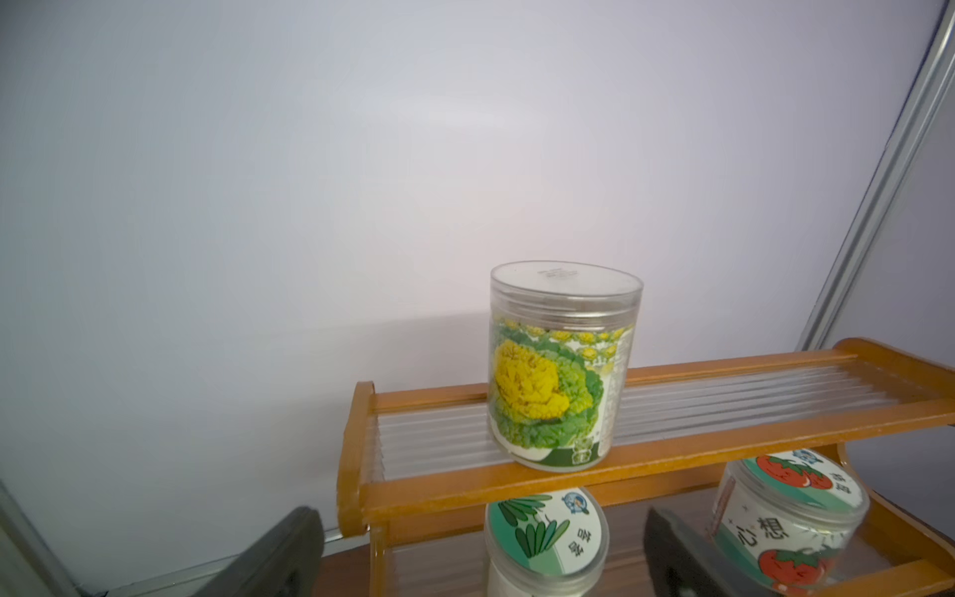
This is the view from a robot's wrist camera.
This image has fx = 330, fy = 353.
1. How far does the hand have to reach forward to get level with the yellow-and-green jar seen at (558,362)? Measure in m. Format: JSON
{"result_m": 0.076}
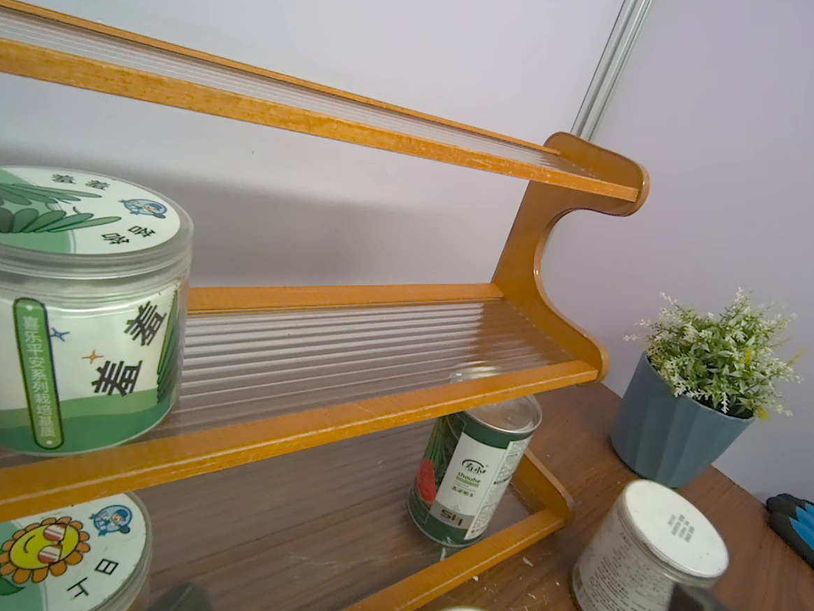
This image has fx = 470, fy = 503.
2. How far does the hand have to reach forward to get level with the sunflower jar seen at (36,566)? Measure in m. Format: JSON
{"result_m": 0.076}
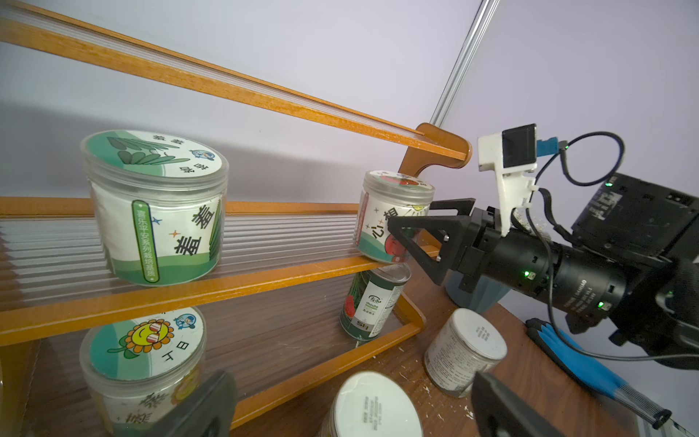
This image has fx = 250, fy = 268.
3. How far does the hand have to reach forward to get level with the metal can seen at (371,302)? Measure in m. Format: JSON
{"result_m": 0.207}
